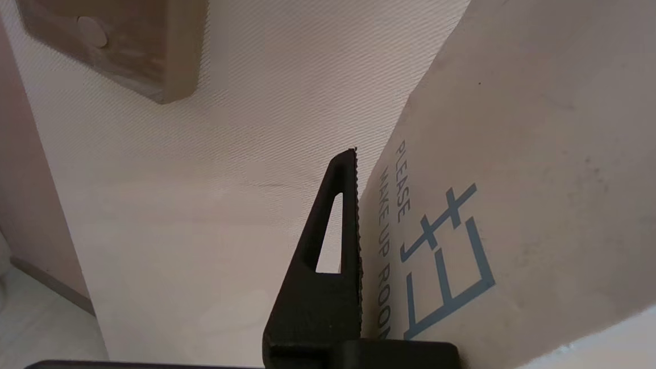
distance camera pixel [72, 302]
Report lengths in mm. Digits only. 859
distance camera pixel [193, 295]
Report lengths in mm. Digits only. 323
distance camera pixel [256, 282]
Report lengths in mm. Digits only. 260
